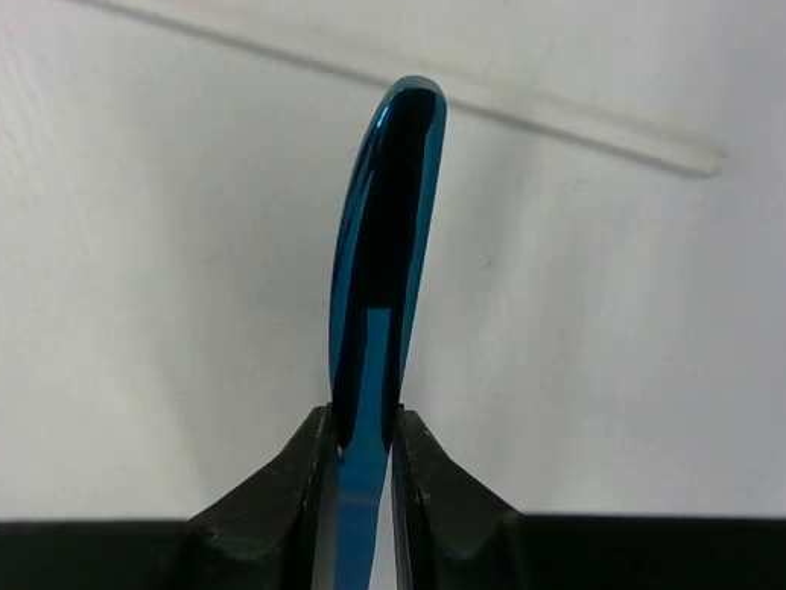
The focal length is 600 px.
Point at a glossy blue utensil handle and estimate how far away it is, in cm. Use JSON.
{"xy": [385, 227], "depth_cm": 10.7}
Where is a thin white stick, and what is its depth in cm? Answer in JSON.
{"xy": [692, 154], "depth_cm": 13.9}
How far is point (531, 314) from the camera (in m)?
0.165
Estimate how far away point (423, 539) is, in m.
0.071
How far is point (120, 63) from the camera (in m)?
0.136
